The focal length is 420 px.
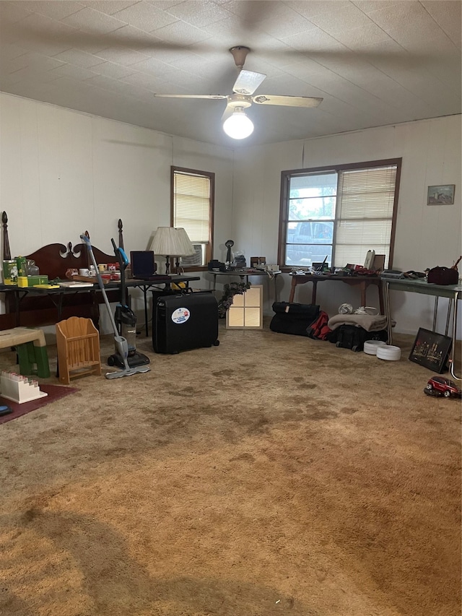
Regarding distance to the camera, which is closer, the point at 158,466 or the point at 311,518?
the point at 311,518

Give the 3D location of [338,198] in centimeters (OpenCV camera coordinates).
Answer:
(154, -158, 600)

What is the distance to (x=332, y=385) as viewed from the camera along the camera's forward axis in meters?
3.57

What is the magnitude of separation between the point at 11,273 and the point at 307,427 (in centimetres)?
333

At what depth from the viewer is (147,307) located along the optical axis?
5977 millimetres

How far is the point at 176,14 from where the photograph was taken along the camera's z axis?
8.98 feet

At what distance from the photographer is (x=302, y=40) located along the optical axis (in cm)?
308

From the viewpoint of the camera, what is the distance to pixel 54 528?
1785 millimetres

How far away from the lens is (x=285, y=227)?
6562 mm

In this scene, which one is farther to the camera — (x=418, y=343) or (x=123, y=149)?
(x=123, y=149)

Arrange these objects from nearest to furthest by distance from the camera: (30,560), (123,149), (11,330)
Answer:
(30,560) < (11,330) < (123,149)

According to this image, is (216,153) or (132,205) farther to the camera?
(216,153)

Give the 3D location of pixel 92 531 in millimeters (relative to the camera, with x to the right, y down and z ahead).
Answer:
(-585, 947, 1764)

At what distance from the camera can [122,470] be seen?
223 centimetres

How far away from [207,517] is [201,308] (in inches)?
112

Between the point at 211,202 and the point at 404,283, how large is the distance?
3.57 meters

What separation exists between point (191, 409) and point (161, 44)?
2.76m

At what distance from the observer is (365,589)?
4.94 feet

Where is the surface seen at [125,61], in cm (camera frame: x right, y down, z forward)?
(-89, -207, 350)

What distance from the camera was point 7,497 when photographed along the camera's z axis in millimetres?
1985

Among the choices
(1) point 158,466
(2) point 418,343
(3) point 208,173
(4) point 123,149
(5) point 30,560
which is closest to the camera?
(5) point 30,560

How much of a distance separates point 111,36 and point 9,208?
85.3 inches

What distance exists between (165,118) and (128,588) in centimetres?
492
